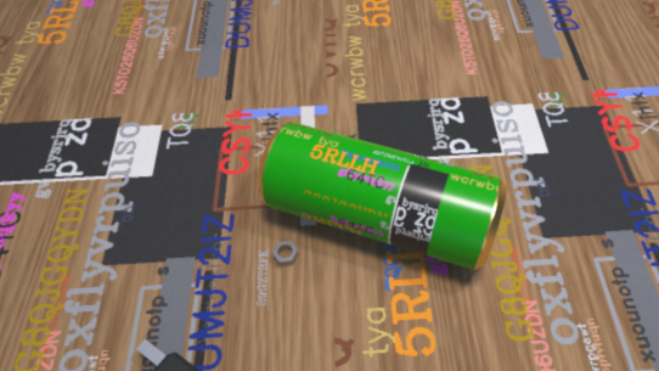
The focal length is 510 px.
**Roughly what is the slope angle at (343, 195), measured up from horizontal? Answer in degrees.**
around 46°

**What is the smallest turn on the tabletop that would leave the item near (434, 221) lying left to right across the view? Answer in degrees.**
around 22°

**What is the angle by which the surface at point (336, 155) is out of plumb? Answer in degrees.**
around 89°

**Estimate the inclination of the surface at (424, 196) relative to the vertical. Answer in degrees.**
around 69°

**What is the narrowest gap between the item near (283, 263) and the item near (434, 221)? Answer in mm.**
around 15 mm

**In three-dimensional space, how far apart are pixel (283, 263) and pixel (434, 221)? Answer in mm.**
around 93 mm

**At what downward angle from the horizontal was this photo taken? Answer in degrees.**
around 56°

